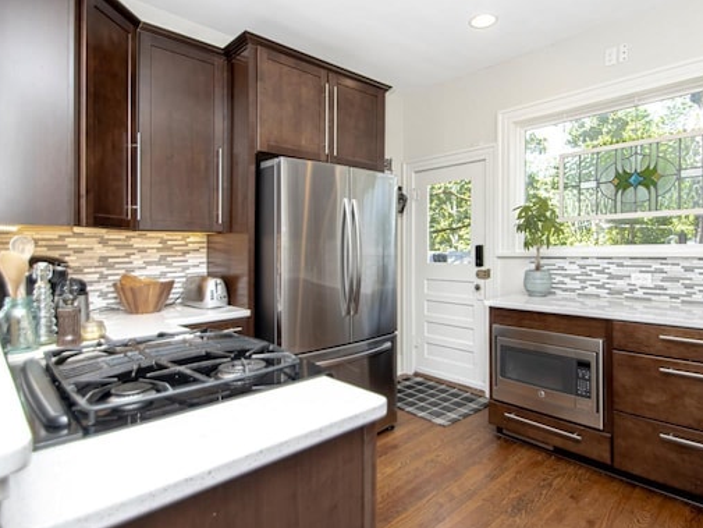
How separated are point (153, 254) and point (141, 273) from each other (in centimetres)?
14

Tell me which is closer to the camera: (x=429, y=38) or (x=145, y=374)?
(x=145, y=374)

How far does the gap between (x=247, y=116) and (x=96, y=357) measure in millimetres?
1655

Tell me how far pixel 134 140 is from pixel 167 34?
64 centimetres

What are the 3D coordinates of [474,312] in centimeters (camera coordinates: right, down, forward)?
(105, 42, 344)

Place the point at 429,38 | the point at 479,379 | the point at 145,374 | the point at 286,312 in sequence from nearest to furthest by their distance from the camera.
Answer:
the point at 145,374, the point at 286,312, the point at 429,38, the point at 479,379

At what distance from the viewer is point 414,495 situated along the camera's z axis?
2082mm

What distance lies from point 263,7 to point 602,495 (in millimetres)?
3302

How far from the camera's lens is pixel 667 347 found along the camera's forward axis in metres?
1.87

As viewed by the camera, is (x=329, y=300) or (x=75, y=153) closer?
(x=75, y=153)

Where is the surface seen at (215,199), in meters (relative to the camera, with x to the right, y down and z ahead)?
(-0.81, -0.39, 2.56)

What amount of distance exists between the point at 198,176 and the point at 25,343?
4.55 ft

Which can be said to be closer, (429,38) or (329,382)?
(329,382)

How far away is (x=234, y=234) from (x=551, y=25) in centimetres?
246

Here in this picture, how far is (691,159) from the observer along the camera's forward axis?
229 centimetres

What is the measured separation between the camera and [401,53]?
3072 mm

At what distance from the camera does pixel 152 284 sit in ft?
7.79

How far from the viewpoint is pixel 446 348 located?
368 centimetres

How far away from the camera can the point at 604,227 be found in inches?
106

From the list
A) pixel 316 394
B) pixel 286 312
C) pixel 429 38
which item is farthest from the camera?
pixel 429 38

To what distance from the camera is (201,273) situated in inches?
112

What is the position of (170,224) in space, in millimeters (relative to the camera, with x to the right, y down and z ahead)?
(-1007, -222, 2410)

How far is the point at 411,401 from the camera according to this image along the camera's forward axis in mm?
3295
